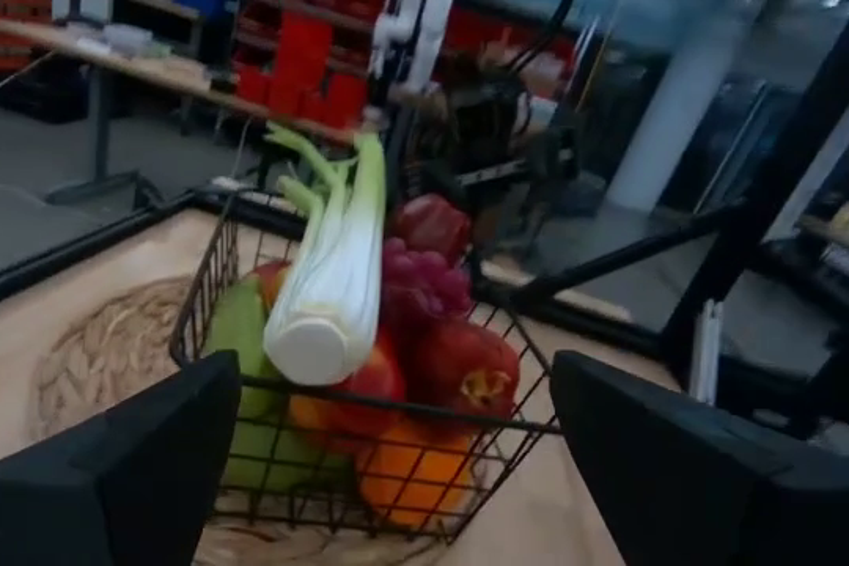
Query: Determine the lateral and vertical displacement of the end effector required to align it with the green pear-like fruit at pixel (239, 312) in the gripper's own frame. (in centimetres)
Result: Shift 8.7cm to the left and 7.3cm down.
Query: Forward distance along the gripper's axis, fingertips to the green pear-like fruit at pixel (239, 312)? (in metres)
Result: Around 0.210m to go.
